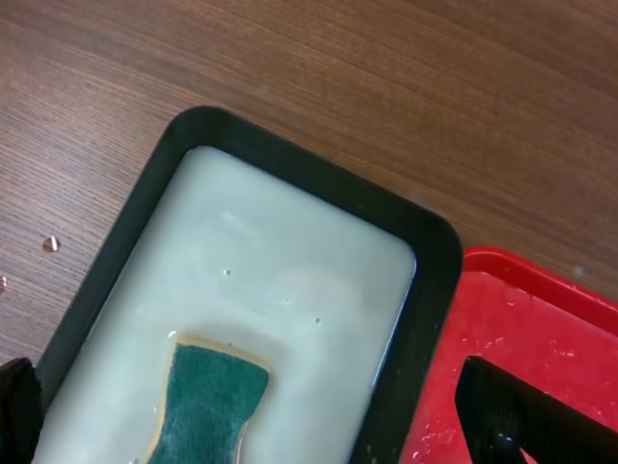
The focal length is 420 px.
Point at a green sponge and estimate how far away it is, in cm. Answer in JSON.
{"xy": [218, 379], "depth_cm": 24.6}
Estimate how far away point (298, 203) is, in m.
0.28
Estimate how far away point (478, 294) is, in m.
0.28
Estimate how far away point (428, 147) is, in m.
0.30
